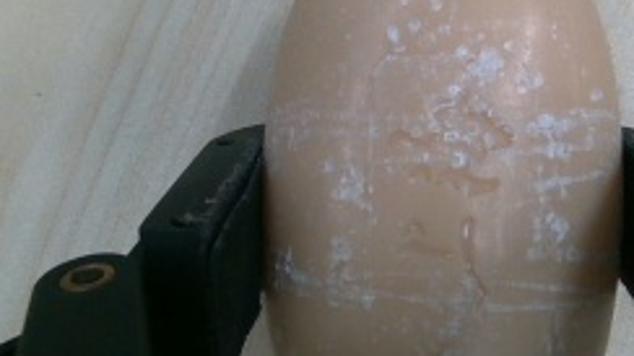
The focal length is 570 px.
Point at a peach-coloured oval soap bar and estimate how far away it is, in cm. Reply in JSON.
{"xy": [443, 126], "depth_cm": 7.4}
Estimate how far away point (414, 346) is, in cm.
7.3
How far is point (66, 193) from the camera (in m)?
0.122
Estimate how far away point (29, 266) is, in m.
0.121
